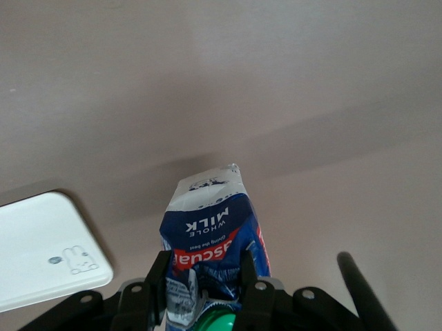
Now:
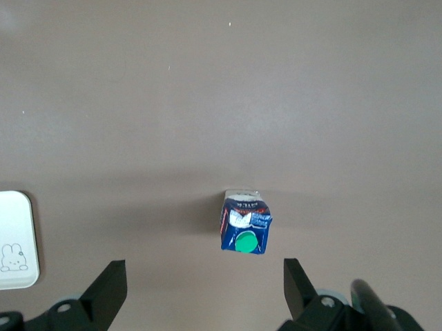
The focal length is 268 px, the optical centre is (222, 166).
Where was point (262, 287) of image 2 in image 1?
[369, 232]
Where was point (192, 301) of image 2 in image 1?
[287, 261]
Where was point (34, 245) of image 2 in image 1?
[95, 244]
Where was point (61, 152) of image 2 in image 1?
[83, 132]
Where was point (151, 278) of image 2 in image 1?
hidden
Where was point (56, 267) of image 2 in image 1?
[128, 259]
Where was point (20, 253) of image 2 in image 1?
[84, 254]
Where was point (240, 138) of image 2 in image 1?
[323, 49]
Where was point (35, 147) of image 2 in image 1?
[49, 134]
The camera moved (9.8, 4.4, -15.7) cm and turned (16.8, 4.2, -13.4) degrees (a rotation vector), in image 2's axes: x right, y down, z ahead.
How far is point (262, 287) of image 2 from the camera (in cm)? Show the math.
In image 1: (369, 232)
Lens distortion: small
Without the rotation = (369, 232) rotated by (-16.8, -4.2, 13.4) degrees = (333, 355)
Shift in x = 333 - 262 = 71 px
Pixels from centre = 333 - 222 = 111 px
Depth = (focal length * move right - pixels from centre * move ahead) / shift = (268 * 9.8 - 111 * (-15.7)) / 71 = (2626.4 - (-1742.7)) / 71 = 4369.1 / 71 = 61.5 cm
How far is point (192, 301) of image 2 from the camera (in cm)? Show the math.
In image 1: (287, 261)
Lens distortion: small
Without the rotation = (287, 261) rotated by (-16.8, -4.2, 13.4) degrees = (238, 373)
Shift in y = 373 - 301 = 72 px
Pixels from centre = 373 - 166 = 207 px
Depth = (focal length * move down - pixels from centre * move ahead) / shift = (268 * 4.4 - 207 * (-15.7)) / 72 = (1179.2 - (-3249.9)) / 72 = 4429.1 / 72 = 61.5 cm
